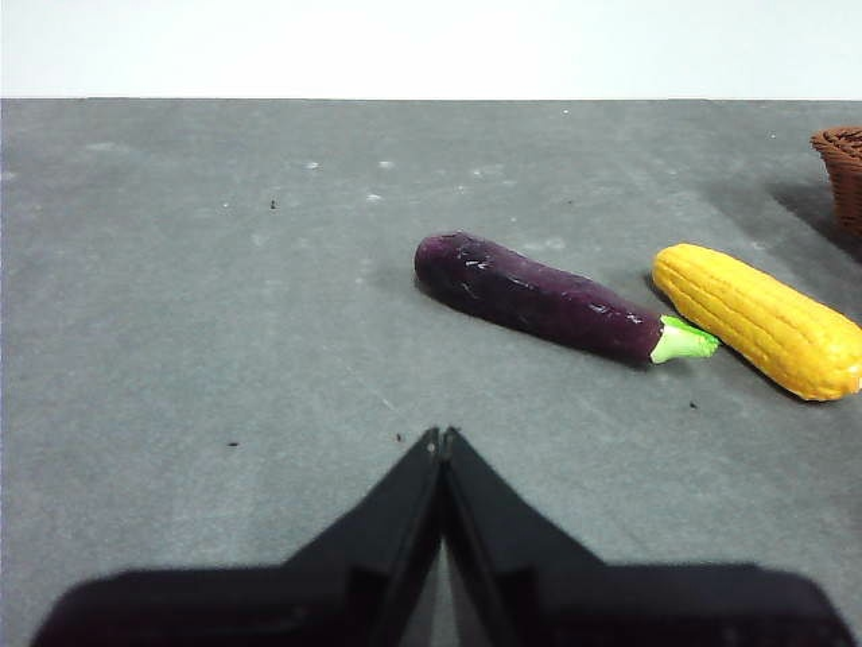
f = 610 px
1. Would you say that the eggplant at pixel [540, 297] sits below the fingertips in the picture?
No.
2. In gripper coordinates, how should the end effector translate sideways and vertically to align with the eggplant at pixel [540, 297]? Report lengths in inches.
To center the eggplant at pixel [540, 297] on the tool axis, the gripper moves 2.1 inches to the right and 1.2 inches down.
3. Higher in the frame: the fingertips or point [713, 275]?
In the frame, point [713, 275] appears higher than the fingertips.
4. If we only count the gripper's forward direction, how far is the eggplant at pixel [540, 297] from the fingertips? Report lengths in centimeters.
About 19.7 centimeters.
